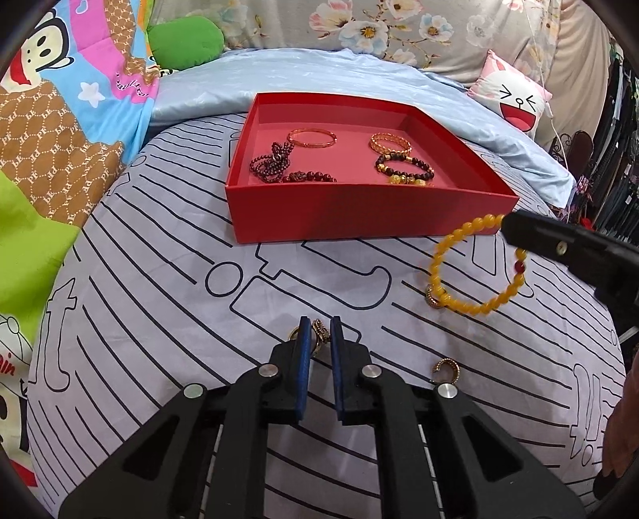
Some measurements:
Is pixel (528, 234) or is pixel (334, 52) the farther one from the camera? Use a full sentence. Checking pixel (528, 234) against pixel (334, 52), the farther from the camera turns out to be pixel (334, 52).
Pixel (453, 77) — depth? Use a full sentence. Measured from the camera, pixel (453, 77) is 82.0 centimetres away.
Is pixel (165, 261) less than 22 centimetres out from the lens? Yes
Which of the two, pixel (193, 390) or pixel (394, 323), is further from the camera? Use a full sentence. Of pixel (193, 390) and pixel (394, 323), the camera is farther from pixel (394, 323).
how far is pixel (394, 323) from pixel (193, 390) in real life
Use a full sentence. Pixel (193, 390) and pixel (394, 323) are 11.7 centimetres apart.
